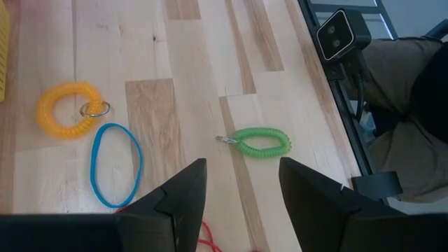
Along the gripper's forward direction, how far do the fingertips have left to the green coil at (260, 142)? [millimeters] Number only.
115
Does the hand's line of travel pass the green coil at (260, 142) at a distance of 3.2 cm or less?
no
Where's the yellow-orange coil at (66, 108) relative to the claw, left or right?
left
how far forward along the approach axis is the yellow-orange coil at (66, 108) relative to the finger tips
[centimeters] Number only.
9.6
